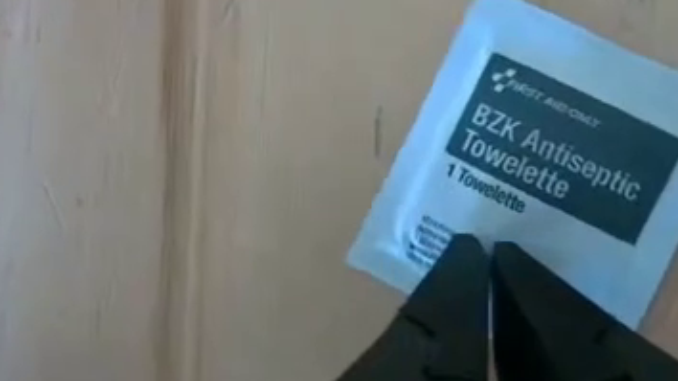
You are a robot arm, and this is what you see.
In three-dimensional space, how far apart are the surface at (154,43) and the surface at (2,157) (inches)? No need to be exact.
1 in

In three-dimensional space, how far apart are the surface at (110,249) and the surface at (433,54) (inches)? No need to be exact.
2 in

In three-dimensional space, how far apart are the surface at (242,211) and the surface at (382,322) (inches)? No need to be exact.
1 in

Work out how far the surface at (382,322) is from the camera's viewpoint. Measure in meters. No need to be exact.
0.08 m

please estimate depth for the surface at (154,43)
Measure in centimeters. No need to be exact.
9 cm

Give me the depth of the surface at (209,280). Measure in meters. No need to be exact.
0.09 m

